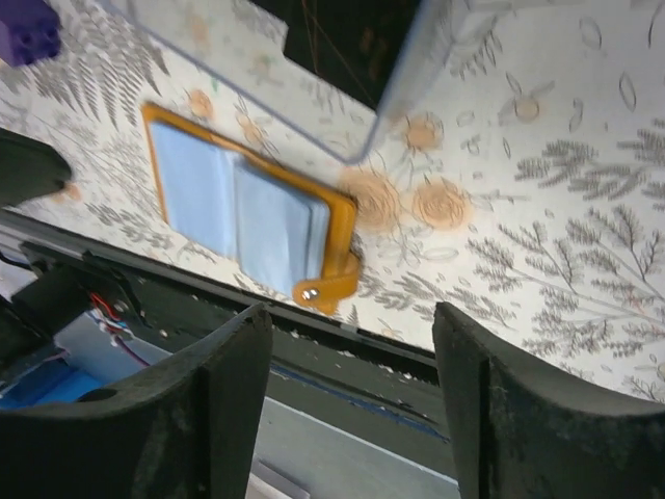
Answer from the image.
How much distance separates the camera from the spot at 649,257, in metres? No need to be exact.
0.18
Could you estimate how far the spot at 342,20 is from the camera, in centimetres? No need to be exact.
16
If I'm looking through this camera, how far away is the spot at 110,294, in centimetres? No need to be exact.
51
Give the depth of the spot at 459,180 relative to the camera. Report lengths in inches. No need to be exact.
8
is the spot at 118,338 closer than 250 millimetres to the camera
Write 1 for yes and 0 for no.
0
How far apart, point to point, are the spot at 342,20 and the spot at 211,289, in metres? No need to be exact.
0.29
